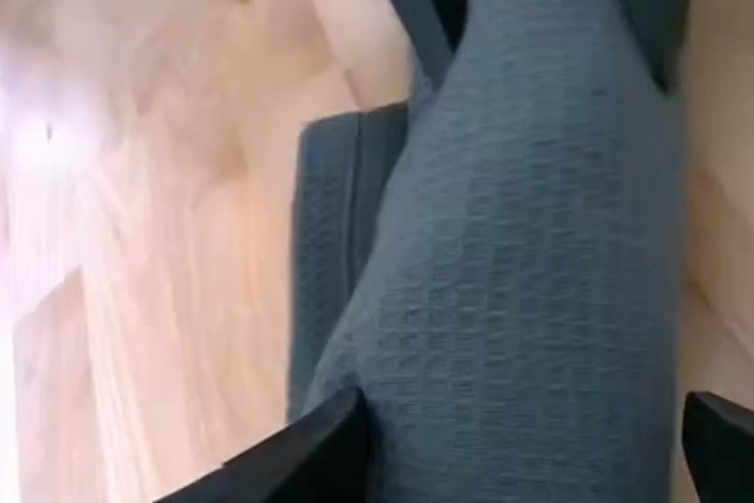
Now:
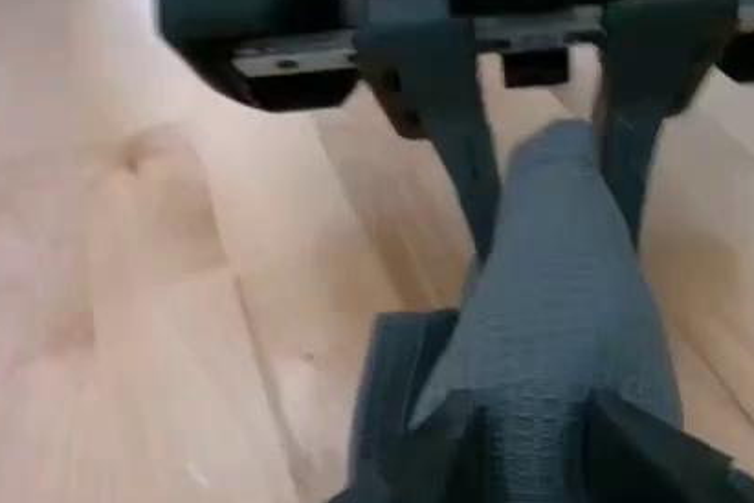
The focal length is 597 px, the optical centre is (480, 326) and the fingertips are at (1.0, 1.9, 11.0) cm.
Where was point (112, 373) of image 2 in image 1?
[264, 186]
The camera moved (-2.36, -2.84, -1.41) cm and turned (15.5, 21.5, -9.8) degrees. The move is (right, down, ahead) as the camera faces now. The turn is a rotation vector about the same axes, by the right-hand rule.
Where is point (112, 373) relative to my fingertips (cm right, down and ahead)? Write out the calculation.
Match in image 1: (264, 186)
Lens distortion: small
Without the rotation = (264, 186) rotated by (-15.5, -21.5, 9.8) degrees = (-8, 275)
Parallax in x = -8 - 112 = -120 px
Pixels from centre = -8 - 480 = -488 px
Depth = (focal length · move right - pixels from centre · move ahead) / parallax = (597 · (-2.36) - (-488) · (-1.41)) / (-120) = (-1408.92 - 688.08) / (-120) = -2097 / (-120) = 17.5 cm
Right of the camera = (x - centre x) · depth / focal length = (112 - 480) · 17.5 / 597 = -10.8 cm
Down from the camera = (y - centre y) · depth / focal length = (373 - 326) · 17.5 / 597 = 1.4 cm
From the fingertips = (right, down, depth) - fingertips = (-10.8, 1.4, 17.5) - (1.0, 1.9, 11.0) = (-11.8, -0.5, 6.5) cm
Between the fingers? no
